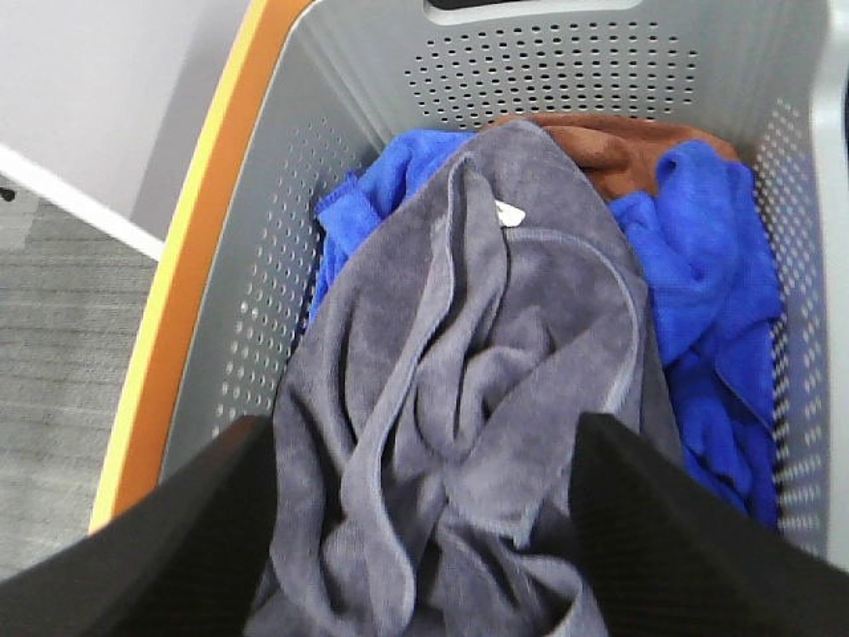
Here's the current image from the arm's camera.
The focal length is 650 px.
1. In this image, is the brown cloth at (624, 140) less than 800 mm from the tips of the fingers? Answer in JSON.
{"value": true}
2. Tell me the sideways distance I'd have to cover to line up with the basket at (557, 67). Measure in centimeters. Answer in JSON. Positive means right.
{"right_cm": 8}
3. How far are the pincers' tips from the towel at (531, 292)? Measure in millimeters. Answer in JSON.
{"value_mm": 208}
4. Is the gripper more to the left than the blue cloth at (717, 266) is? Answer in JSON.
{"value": true}
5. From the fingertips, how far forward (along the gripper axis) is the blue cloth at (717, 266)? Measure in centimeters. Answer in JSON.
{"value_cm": 20}
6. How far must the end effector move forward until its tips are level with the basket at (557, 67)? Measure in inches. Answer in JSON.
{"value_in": 12}
